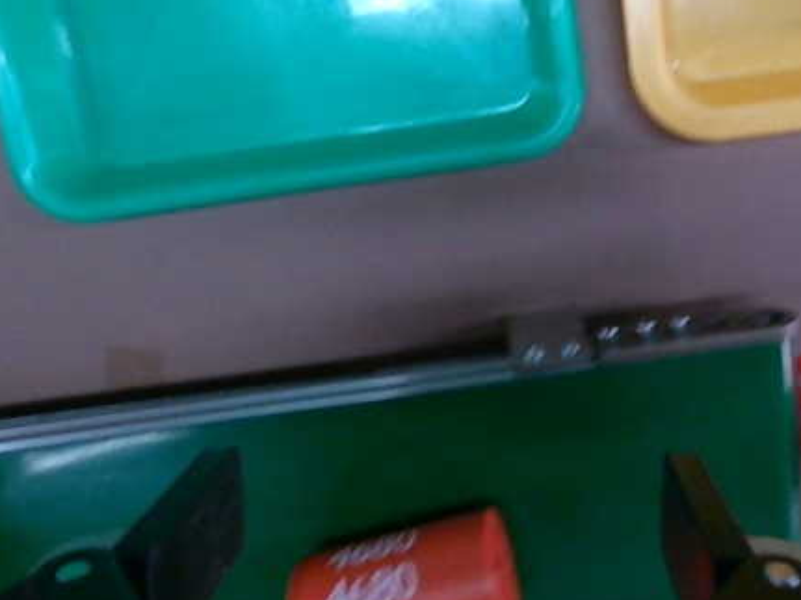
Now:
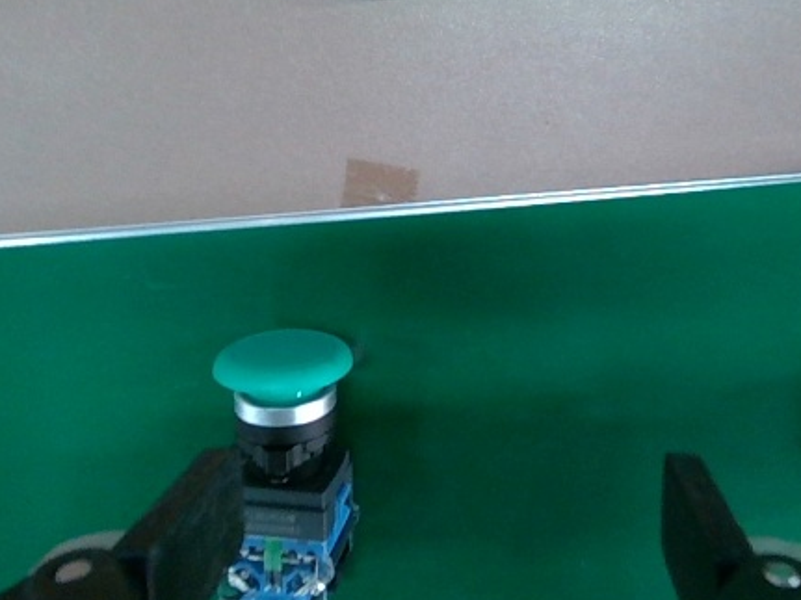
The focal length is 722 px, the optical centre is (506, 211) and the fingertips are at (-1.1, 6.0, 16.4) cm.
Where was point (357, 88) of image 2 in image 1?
[102, 293]
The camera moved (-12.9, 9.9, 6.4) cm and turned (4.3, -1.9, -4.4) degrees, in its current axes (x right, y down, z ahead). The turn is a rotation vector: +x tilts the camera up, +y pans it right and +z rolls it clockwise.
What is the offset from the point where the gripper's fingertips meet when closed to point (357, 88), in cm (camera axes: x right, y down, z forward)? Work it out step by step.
In image 1: (102, 293)
Lens distortion: small
Without the rotation = (102, 293) rotated by (-4.3, 1.9, 4.4) degrees = (122, 316)
Shift in x = 122 − 357 = -235 px
Pixels from centre = 122 − 506 = -384 px
Depth = (focal length × move right − pixels from centre × move ahead) / shift = (722 × (-12.9) − (-384) × 6.4) / (-235) = (-9313.8 − (-2457.6)) / (-235) = -6856.2 / (-235) = 29.2 cm
Right of the camera = (x − centre x) × depth / focal length = (357 − 506) × 29.2 / 722 = -6.0 cm
Down from the camera = (y − centre y) × depth / focal length = (88 − 211) × 29.2 / 722 = -5.0 cm
Offset = (right, down, depth) − fingertips = (-6.0, -5.0, 29.2) − (-1.1, 6.0, 16.4) = (-4.9, -11.0, 12.8) cm
If I closed now, would that point be between the fingertips? no
